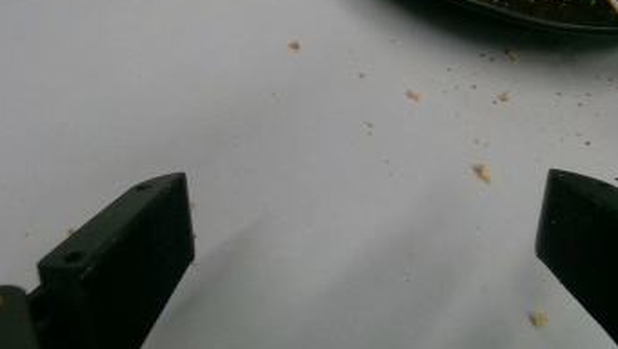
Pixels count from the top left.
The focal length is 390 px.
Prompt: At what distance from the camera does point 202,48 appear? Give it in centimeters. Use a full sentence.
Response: The camera sees point 202,48 at a depth of 16.4 centimeters.

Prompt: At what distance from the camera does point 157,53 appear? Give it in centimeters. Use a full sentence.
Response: The camera sees point 157,53 at a depth of 16.1 centimeters.

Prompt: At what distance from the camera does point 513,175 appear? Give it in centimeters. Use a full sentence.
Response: The camera sees point 513,175 at a depth of 13.7 centimeters.

